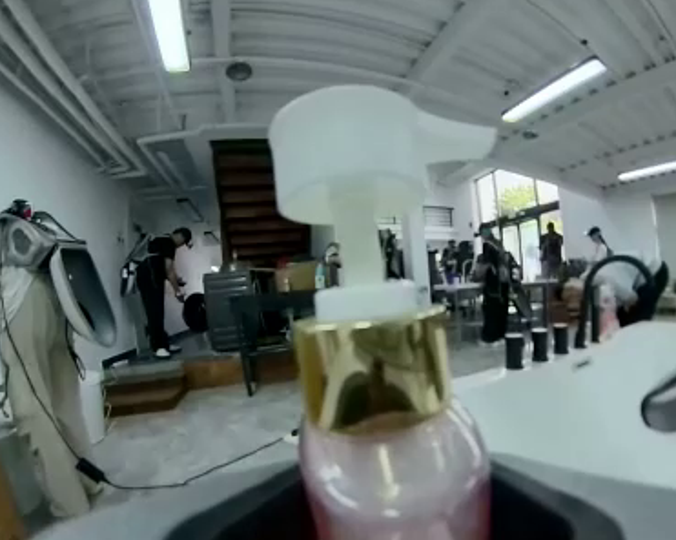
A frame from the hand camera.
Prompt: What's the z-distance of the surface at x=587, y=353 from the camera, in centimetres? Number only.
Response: 57.0

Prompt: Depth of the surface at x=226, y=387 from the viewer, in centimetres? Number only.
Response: 231.2

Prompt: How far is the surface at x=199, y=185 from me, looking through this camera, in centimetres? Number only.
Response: 388.5

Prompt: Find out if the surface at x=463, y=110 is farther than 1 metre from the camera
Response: Yes

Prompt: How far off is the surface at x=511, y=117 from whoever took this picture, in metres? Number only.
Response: 2.361

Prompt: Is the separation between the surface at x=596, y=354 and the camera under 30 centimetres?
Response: No

